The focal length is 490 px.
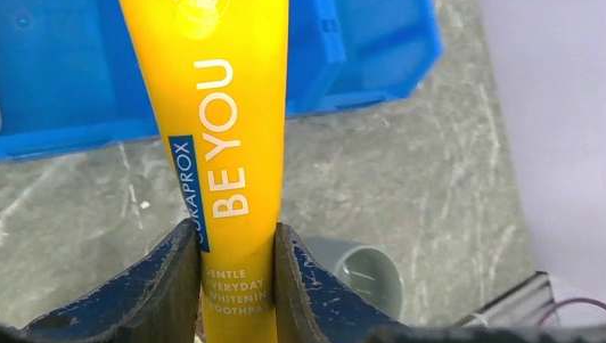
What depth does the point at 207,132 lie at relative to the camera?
0.347 feet

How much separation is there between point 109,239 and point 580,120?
0.654 metres

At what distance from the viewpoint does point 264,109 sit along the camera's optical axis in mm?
107

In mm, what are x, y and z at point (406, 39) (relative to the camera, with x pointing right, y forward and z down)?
(111, 549, -144)

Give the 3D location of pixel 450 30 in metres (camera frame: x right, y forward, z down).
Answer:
(0.213, 0.735, -0.205)

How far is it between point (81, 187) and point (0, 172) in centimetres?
6.2

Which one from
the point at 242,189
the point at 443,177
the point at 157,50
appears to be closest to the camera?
the point at 157,50

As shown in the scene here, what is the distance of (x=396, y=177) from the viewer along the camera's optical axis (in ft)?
2.081

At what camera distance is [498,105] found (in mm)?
792

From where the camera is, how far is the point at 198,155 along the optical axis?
109 millimetres

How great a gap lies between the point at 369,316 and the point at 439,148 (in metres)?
0.636

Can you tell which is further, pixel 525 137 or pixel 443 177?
pixel 525 137

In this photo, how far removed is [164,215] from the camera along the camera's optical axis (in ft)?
1.450

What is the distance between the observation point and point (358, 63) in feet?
1.987

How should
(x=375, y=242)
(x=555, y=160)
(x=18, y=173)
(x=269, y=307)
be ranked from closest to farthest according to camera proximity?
(x=269, y=307)
(x=18, y=173)
(x=375, y=242)
(x=555, y=160)

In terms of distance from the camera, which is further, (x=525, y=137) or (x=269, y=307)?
(x=525, y=137)

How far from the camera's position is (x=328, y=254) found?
0.433 meters

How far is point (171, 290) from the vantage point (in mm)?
91

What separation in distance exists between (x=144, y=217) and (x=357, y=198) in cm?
25.9

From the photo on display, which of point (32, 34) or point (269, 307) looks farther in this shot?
point (32, 34)

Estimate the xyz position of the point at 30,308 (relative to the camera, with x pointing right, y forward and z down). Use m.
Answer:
(-0.214, 0.366, 0.107)

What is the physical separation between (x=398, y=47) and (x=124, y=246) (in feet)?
1.180

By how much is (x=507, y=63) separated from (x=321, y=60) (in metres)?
0.470
